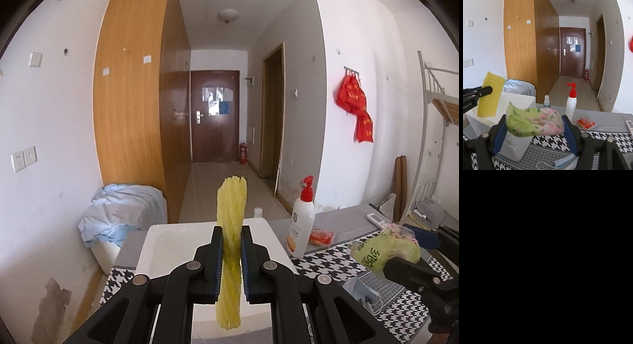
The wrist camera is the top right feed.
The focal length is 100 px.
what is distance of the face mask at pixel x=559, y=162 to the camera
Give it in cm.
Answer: roughly 20.9 centimetres
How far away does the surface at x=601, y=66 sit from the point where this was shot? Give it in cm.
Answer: roughly 235.8 centimetres
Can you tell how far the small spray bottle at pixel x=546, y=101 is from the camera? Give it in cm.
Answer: roughly 39.7 centimetres
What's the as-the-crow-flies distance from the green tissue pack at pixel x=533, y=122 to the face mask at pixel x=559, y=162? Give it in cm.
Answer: roughly 22.7 centimetres
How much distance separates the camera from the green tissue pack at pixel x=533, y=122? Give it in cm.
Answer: roughly 9.5 centimetres
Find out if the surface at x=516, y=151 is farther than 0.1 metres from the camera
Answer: yes
